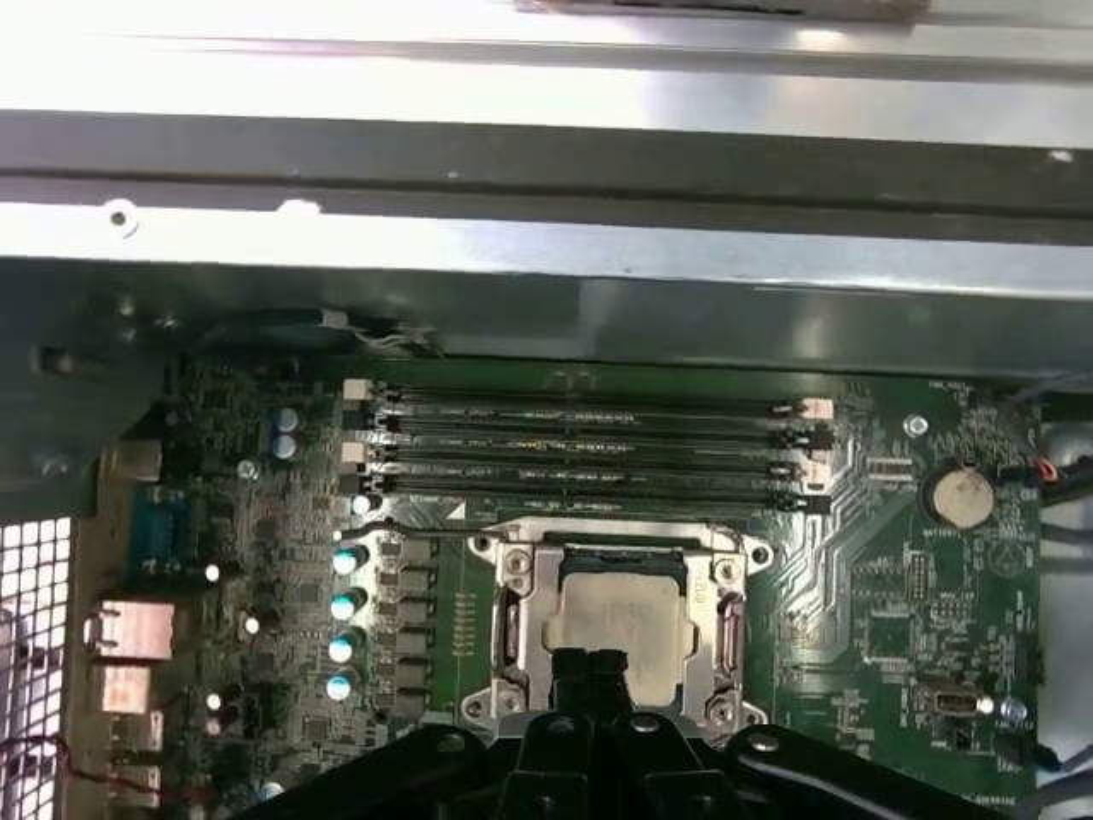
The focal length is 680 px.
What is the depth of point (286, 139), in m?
0.08
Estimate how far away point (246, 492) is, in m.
0.23
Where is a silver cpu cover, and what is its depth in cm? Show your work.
Pixel: (651, 590)
Opposite edges: (493, 623), (744, 636)
Apparent size = sqrt((744 - 493)**2 + (636 - 623)**2) = 251 px
Physical size ~ 8.3 cm
Distance from the camera = focal length * physical size / apparent size = 680 * 8.3 / 251 = 22.5 cm
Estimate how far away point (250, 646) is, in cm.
23.0
